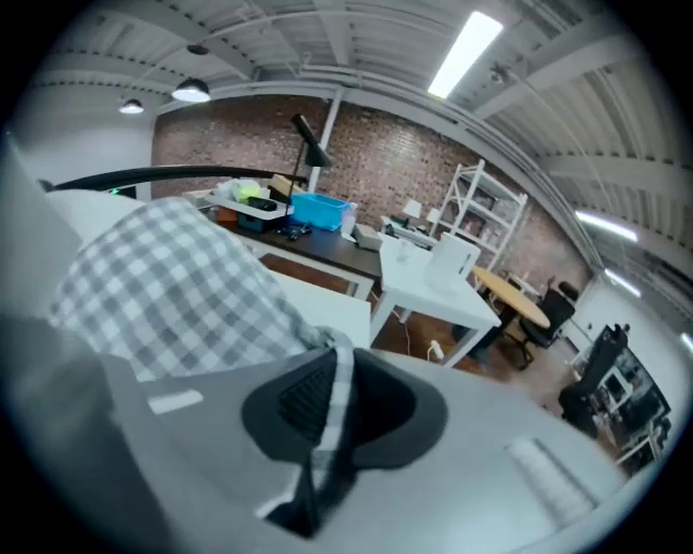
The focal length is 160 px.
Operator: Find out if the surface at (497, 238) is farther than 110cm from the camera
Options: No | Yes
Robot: Yes
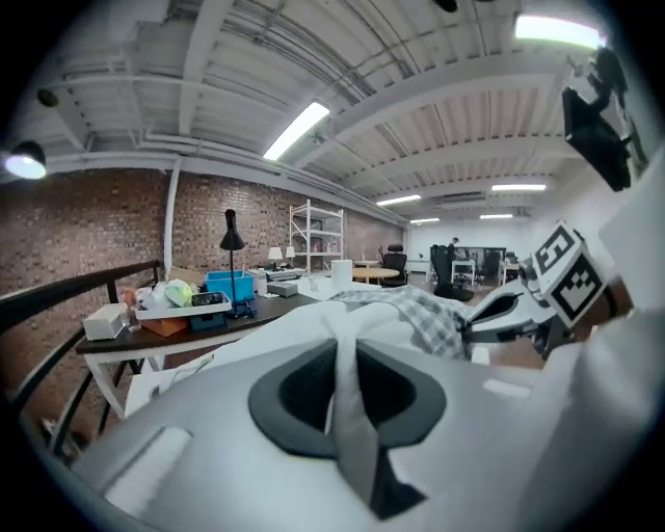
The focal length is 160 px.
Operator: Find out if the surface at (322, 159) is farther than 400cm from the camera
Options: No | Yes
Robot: No
